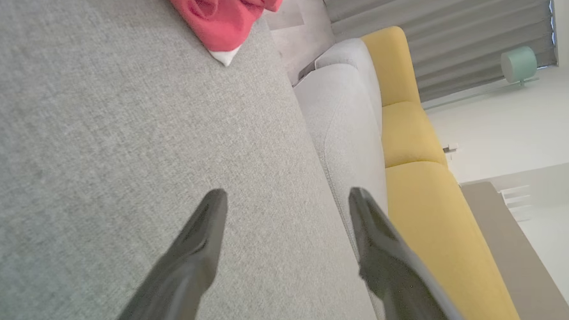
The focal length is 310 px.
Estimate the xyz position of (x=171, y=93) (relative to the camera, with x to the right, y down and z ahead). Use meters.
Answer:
(-0.060, -0.036, 0.168)

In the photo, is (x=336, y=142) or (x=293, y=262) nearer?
(x=293, y=262)

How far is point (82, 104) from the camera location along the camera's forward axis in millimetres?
123

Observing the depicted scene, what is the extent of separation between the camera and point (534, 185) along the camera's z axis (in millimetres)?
1747

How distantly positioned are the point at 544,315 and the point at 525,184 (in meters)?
0.982

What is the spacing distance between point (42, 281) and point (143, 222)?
4.3 centimetres

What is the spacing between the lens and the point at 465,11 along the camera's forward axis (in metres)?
3.178

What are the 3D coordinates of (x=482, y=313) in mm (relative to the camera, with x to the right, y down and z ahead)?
(522, 404, 788)

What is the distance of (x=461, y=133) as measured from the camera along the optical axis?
2.526 meters

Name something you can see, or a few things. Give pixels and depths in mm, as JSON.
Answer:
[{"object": "yellow upholstery", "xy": [440, 217], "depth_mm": 1197}, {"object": "grey curtain", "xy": [433, 5], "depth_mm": 3220}]

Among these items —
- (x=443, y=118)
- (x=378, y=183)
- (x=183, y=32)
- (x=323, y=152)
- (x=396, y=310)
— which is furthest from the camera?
(x=443, y=118)

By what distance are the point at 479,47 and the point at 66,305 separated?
401.9 cm

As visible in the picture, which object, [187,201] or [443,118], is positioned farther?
[443,118]

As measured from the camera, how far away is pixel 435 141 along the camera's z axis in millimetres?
1923

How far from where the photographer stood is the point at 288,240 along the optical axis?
24.7cm

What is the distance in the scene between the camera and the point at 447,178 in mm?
1494

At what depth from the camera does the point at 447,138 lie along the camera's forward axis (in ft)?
8.302

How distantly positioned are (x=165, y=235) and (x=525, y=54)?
3721 millimetres
